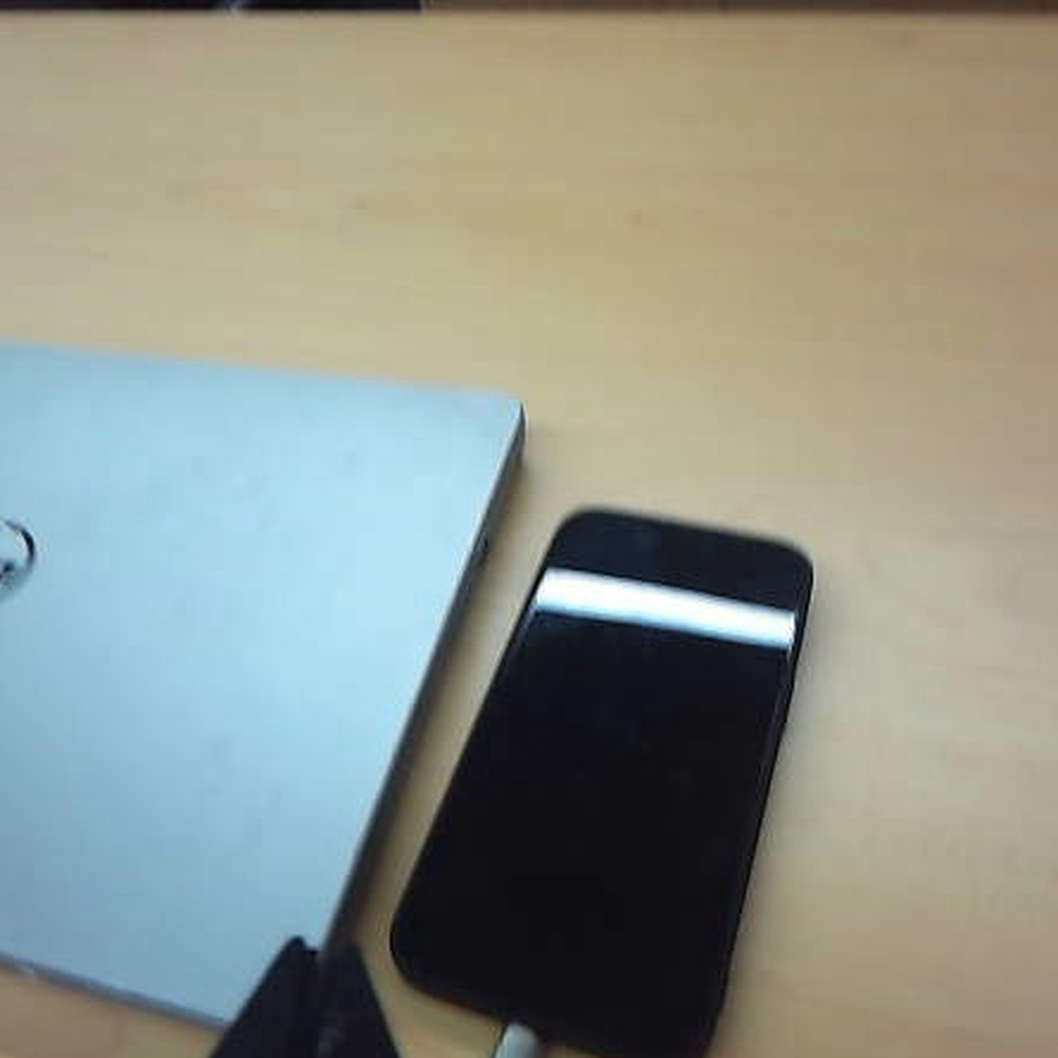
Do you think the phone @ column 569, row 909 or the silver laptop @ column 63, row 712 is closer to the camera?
The phone is nearer the lens.

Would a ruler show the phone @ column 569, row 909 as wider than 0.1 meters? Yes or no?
No

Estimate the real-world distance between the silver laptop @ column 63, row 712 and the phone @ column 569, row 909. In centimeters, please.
15 centimeters or so.

